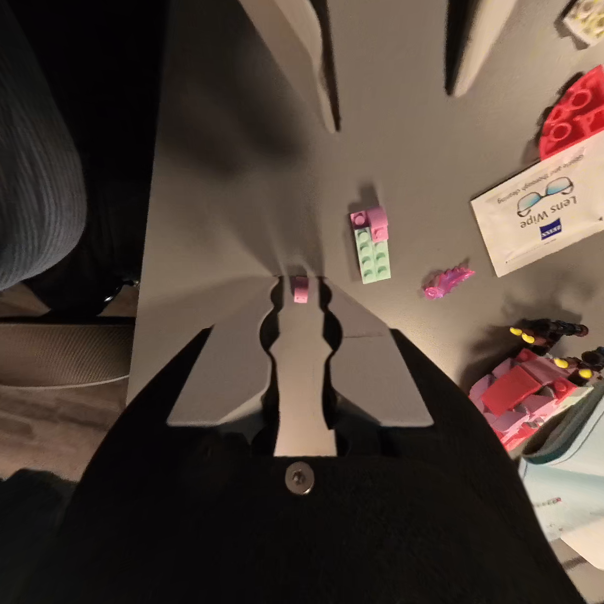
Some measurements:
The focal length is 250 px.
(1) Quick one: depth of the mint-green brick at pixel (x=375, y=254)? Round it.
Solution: approx. 0.14 m
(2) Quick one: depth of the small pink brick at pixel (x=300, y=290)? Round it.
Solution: approx. 0.15 m
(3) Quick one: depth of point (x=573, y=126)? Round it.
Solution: approx. 0.11 m
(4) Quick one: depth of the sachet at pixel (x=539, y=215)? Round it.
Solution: approx. 0.13 m
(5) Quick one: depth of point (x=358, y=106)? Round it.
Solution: approx. 0.11 m
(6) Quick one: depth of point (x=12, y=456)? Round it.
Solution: approx. 1.48 m
